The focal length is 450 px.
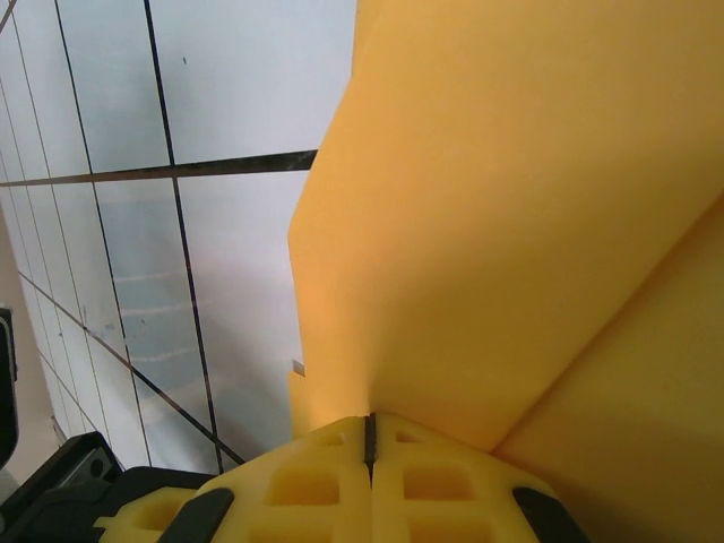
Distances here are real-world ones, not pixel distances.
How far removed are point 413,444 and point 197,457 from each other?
147 millimetres

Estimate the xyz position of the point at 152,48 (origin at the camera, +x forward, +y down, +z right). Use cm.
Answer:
(13.7, -7.0, -6.5)

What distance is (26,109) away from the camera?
0.293m

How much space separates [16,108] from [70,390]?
0.837 ft

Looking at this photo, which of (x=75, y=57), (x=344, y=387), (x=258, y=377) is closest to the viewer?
(x=344, y=387)

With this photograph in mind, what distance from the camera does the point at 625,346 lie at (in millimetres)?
55

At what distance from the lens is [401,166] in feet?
0.239

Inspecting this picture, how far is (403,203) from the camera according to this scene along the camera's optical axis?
74 mm

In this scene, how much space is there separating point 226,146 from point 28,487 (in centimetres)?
12.1

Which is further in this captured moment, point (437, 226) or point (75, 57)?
point (75, 57)

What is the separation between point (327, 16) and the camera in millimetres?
81

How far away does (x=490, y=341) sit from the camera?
0.068m

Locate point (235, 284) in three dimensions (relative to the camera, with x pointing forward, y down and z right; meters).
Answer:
(0.130, 0.002, -0.037)

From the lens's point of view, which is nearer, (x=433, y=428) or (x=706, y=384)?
(x=706, y=384)

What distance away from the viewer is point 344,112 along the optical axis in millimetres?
79

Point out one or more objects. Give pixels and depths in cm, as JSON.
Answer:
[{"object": "paper", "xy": [487, 204], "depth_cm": 6.3}, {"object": "desk", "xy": [227, 92], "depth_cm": 11.1}]

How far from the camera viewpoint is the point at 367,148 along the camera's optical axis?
0.077 m

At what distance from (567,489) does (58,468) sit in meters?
0.156
